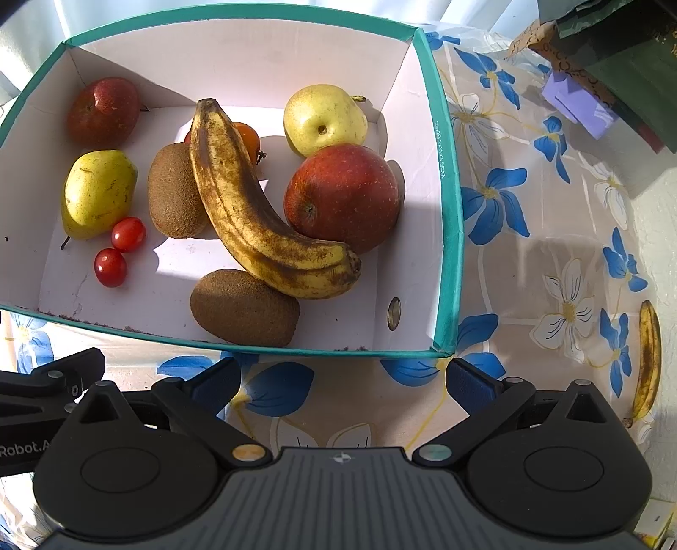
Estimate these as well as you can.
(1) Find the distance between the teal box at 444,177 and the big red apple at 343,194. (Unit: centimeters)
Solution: 5.7
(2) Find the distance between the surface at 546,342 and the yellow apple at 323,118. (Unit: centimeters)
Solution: 25.8
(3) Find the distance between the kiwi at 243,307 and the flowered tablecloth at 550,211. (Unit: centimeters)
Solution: 30.4
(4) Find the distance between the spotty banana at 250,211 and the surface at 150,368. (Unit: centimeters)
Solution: 12.8
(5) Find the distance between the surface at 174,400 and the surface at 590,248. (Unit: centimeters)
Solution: 39.2
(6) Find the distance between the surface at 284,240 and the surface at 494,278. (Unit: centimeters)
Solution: 17.4
